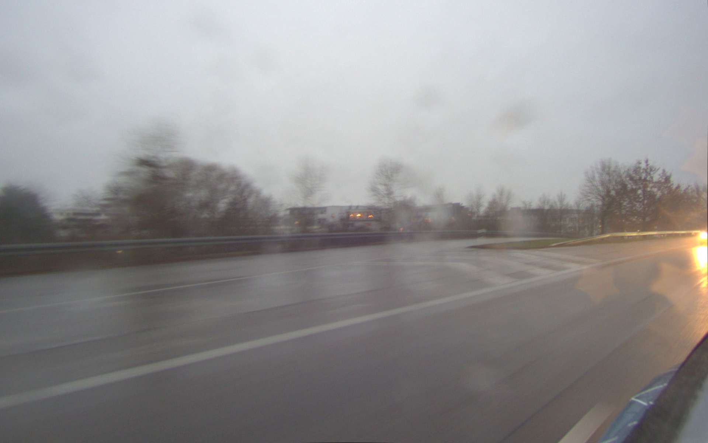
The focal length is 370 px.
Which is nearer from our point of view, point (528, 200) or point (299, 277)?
point (299, 277)

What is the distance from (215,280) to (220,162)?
3606cm

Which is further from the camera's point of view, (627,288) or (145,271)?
(145,271)

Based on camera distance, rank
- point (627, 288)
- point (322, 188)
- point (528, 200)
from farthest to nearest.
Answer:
point (528, 200), point (322, 188), point (627, 288)

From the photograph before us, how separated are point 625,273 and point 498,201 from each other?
46.8 meters

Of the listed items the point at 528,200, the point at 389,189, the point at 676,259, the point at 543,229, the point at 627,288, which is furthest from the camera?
the point at 528,200

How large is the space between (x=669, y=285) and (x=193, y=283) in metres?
11.1

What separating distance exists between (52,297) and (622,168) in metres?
45.9

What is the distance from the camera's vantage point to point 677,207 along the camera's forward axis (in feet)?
180

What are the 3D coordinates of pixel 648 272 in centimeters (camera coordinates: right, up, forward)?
(855, -153, 1047)

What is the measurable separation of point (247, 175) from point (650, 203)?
204 ft

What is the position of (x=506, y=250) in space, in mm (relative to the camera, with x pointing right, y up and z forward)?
(7947, -1595, 18445)

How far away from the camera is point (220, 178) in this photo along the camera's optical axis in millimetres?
44642

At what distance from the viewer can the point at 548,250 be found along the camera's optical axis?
18759mm

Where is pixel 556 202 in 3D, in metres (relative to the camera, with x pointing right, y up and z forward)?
(38.71, 2.74, 68.41)

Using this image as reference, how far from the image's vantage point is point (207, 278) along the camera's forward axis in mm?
9561

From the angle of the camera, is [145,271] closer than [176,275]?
No

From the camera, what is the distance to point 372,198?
31182mm

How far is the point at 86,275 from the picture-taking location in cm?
984

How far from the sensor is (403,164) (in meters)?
32.4

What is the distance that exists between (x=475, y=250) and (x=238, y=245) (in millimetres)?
12426

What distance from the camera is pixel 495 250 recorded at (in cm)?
1822

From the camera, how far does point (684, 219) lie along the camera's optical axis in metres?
58.7
